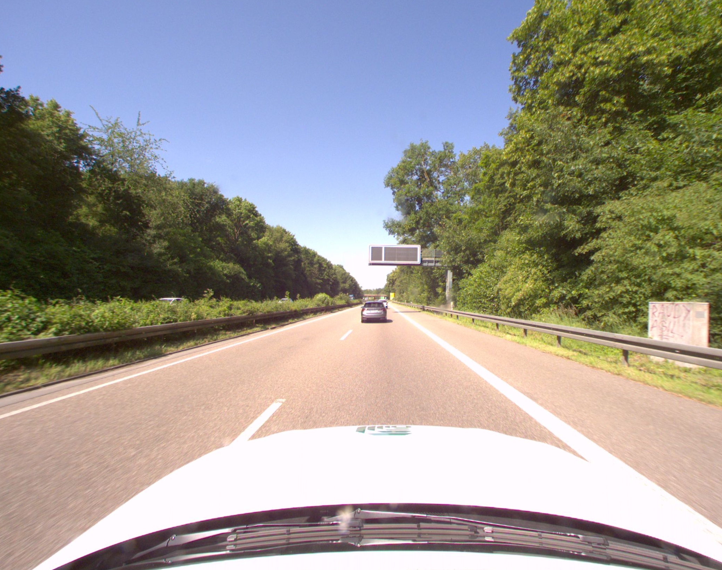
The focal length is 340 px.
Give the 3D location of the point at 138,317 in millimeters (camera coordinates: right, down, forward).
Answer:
(-6588, 980, 10467)

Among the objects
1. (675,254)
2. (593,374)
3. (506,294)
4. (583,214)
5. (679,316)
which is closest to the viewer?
(593,374)

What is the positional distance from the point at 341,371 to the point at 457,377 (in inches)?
93.1

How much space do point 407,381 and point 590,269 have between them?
8107mm

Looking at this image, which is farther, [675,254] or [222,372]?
[675,254]

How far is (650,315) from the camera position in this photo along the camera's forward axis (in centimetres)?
742

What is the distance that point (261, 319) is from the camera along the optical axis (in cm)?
1997

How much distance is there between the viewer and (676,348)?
552 centimetres

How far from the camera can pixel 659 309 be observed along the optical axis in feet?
23.5

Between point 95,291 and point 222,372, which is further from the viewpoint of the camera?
point 95,291

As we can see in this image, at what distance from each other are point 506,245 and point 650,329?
42.1ft

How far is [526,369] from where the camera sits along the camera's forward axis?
682 centimetres

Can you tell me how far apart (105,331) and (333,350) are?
5.64m

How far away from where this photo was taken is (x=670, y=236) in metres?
8.85

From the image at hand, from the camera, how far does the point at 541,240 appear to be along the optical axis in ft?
54.0

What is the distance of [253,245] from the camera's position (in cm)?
6246

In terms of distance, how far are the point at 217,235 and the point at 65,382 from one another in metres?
57.3

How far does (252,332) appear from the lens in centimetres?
1629

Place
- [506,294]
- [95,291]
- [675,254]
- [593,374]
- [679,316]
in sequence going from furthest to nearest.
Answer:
1. [95,291]
2. [506,294]
3. [675,254]
4. [679,316]
5. [593,374]

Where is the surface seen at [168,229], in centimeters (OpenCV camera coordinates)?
(-2002, -569, 3689)

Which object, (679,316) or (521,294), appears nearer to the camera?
(679,316)

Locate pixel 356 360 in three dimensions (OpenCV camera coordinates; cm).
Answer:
(-9, 187, 849)

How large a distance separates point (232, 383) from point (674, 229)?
1141 cm
